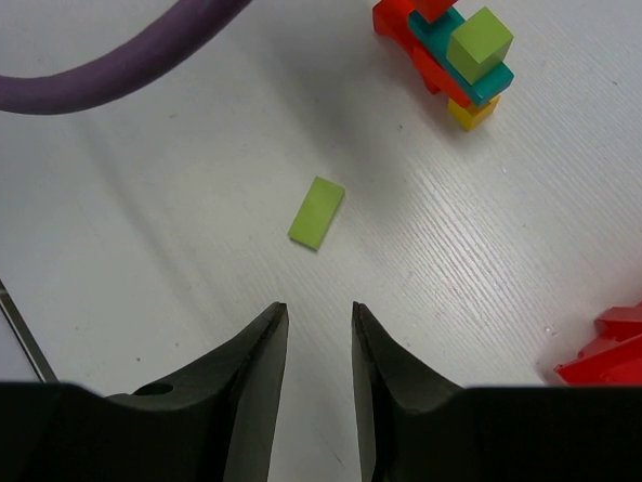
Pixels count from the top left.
Prompt: Does the TCP fall short of the lime green block @ (x=323, y=199) after 8 centimetres along its heading?
Response: yes

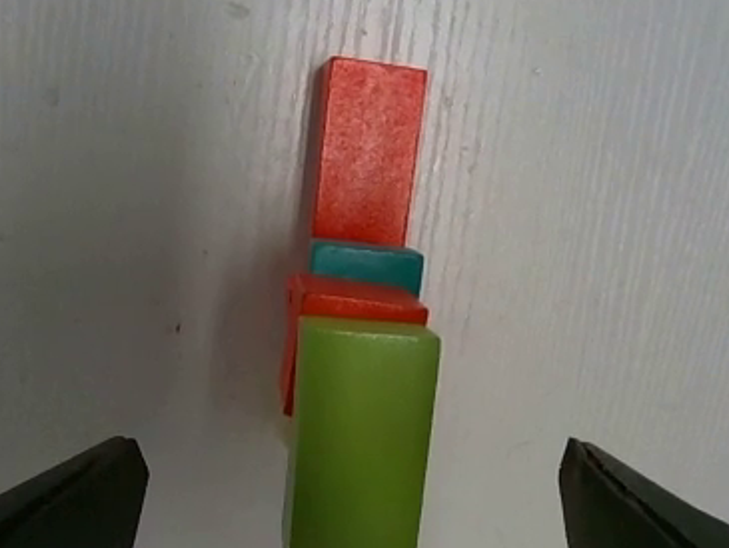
Prompt: Does the TCP fall short of the red bar @ (x=372, y=103) after 7.6 centimetres along its heading?
Response: yes

